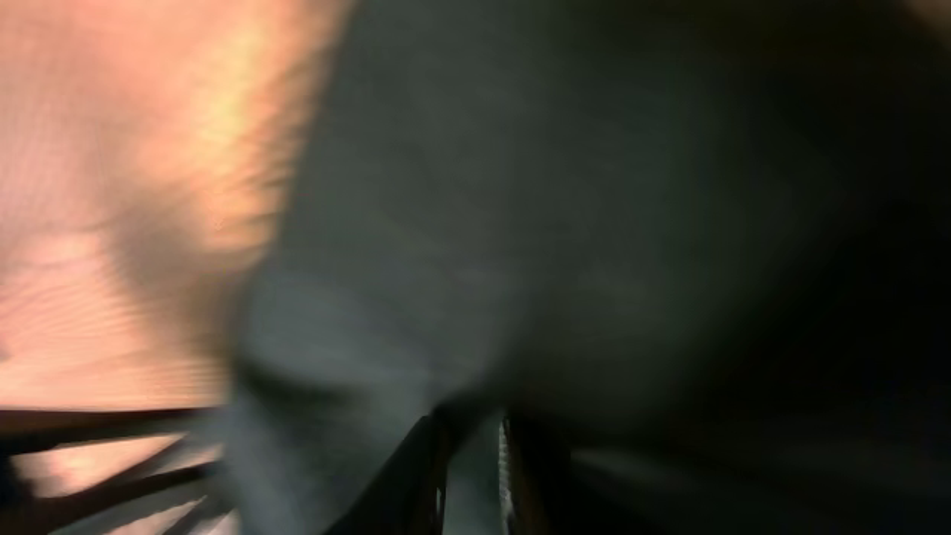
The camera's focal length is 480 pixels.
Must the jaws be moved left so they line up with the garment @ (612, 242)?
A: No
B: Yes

A

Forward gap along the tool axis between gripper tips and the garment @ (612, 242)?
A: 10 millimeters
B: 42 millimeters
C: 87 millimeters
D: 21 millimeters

D

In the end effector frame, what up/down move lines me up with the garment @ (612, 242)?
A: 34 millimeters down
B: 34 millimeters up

B

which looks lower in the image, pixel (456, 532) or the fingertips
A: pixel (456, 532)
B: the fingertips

A

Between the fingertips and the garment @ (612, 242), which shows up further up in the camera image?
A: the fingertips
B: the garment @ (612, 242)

B

